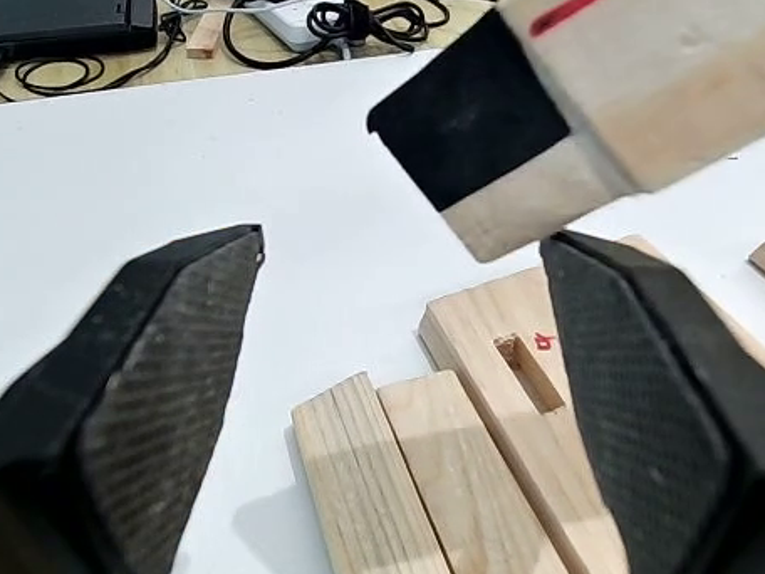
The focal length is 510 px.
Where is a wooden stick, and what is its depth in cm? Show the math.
Location: (390, 564)
Edge pixels: (322, 531), (416, 493)
Size in pixels = √((416 - 322)² + (531 - 493)²) = 101 px
Physical size ≈ 3.4 cm
Distance = focal length × physical size / size in pixels = 510 × 3.4 / 101 = 17.2 cm
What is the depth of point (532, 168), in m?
0.088
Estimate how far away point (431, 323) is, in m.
0.243
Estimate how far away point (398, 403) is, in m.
0.212
